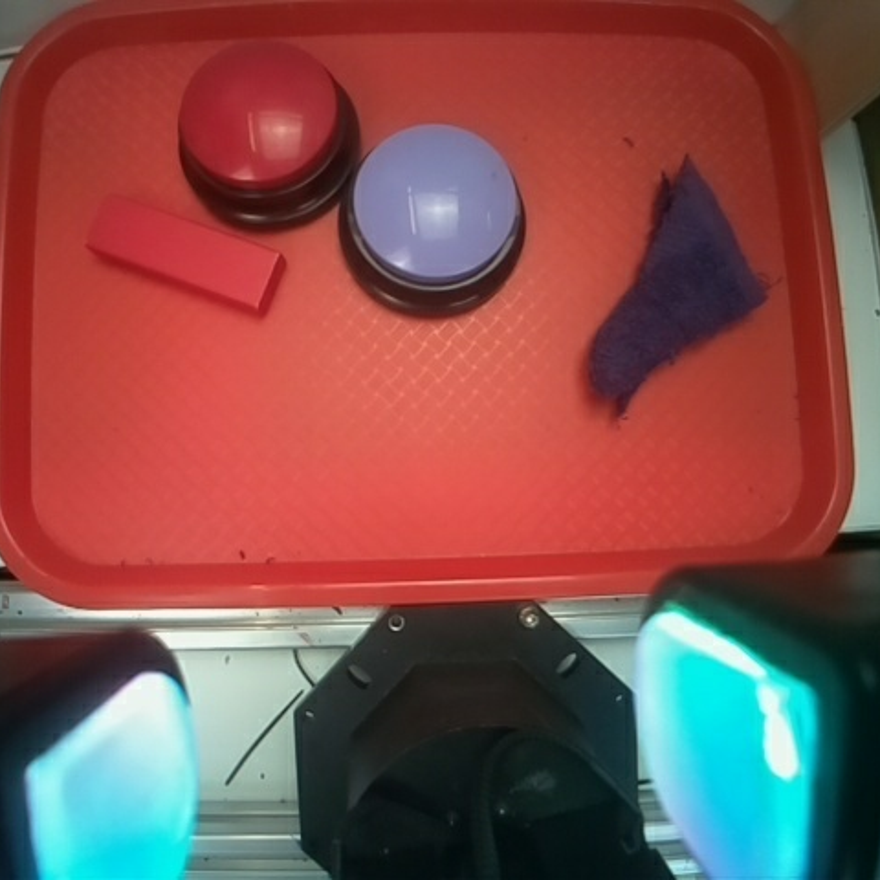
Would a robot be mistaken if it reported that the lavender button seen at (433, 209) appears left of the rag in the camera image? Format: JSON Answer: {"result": "no"}
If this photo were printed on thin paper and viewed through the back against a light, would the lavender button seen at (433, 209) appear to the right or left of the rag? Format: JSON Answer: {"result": "right"}
